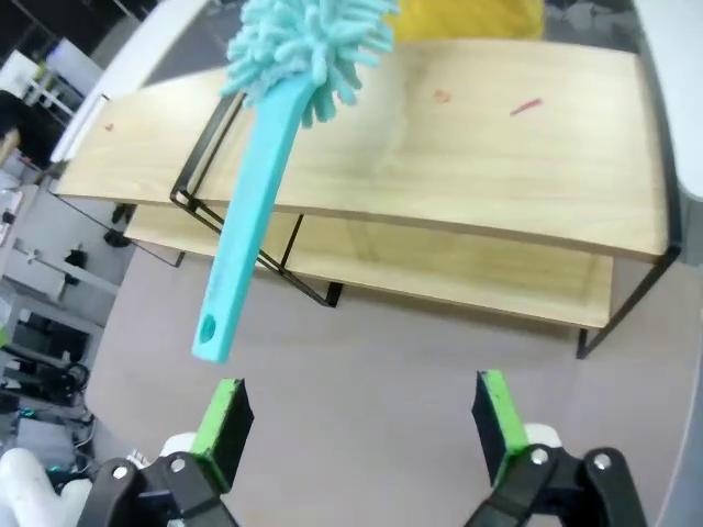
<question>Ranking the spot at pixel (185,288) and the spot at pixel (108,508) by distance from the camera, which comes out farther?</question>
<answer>The spot at pixel (185,288)</answer>
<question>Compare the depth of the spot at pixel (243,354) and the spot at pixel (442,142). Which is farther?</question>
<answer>The spot at pixel (243,354)</answer>
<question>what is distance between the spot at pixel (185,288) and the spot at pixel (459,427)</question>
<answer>0.61 m</answer>
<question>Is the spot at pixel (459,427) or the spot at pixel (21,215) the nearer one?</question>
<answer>The spot at pixel (459,427)</answer>
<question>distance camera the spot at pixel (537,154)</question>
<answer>0.25 m</answer>
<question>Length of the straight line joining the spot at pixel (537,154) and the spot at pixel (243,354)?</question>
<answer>0.59 m</answer>
